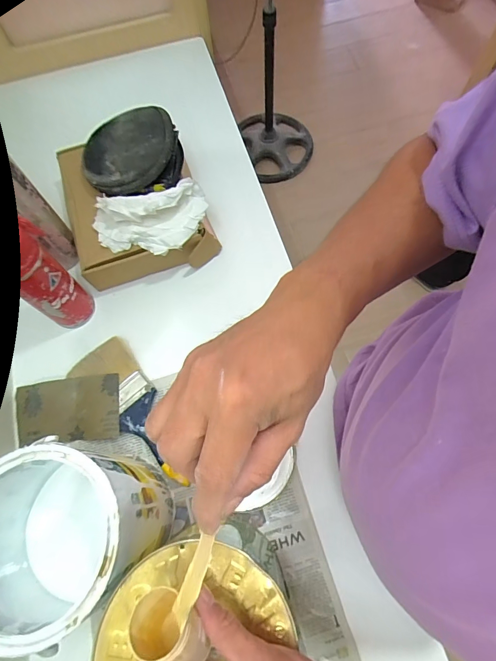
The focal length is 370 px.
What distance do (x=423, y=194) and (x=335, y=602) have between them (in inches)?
19.20

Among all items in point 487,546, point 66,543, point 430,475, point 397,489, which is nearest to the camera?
point 487,546

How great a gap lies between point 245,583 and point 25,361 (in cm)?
49.6

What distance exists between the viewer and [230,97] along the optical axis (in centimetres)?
165.3

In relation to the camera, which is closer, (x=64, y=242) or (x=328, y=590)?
(x=328, y=590)

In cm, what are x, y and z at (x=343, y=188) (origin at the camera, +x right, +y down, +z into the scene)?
(43.4, -64.5, 165.7)

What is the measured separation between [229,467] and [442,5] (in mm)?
2424

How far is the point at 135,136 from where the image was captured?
57.3 cm

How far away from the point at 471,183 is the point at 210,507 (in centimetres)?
28.4

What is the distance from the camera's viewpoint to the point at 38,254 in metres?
0.478

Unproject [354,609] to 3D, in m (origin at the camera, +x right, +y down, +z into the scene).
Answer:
(0.134, 0.352, 0.460)

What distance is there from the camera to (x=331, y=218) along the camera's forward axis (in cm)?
159.3

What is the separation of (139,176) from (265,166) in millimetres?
1137

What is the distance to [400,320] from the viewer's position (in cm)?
42.7

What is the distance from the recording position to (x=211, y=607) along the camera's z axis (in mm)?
269

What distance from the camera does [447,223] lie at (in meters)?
0.294

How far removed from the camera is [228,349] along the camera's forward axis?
215mm

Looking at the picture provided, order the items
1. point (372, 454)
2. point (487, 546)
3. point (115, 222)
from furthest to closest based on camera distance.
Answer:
point (115, 222) → point (372, 454) → point (487, 546)

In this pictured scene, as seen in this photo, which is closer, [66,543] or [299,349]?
[299,349]

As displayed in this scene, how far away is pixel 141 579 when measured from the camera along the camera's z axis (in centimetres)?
31.2

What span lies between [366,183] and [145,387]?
61.36 inches

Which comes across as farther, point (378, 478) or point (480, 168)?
point (378, 478)

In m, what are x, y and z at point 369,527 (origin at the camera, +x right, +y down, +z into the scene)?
(0.103, 0.168, 0.311)
